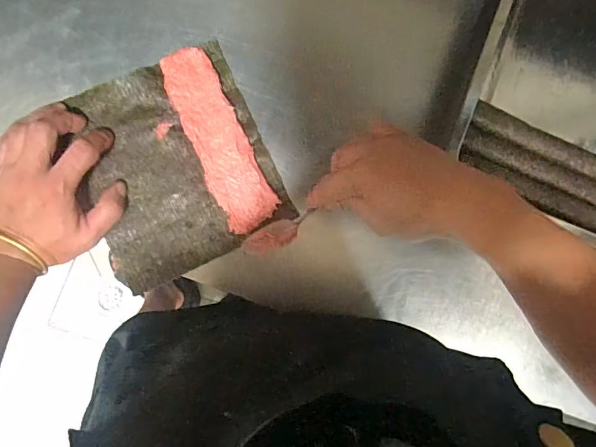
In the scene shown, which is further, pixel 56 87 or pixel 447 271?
pixel 447 271

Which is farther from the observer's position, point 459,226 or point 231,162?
point 231,162

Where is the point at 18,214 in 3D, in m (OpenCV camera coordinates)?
(-0.244, -0.008, 0.373)

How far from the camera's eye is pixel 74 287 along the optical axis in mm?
1136

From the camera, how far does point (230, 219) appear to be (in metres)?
0.445

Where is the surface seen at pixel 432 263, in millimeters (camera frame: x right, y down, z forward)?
(150, 44, 487)

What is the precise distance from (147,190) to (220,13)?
0.649 feet

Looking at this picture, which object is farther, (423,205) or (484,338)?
(484,338)

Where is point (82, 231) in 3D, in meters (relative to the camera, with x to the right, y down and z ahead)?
(-0.200, 0.008, 0.398)

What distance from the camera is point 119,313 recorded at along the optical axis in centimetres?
121.5

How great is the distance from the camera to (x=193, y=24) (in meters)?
0.437

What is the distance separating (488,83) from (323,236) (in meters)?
0.253

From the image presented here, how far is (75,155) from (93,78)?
0.095 meters

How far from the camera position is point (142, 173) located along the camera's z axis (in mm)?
434

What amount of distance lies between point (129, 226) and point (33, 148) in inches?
4.37

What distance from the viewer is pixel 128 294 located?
123.6 centimetres

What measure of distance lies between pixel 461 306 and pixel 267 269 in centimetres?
22.0

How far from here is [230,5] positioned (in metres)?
0.441

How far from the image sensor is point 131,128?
1.409ft

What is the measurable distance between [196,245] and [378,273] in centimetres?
19.8

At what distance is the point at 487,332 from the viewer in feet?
1.608

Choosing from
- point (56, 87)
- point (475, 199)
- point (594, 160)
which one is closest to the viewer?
point (475, 199)

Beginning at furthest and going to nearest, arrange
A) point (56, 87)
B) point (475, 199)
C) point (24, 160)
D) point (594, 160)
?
point (594, 160)
point (56, 87)
point (24, 160)
point (475, 199)
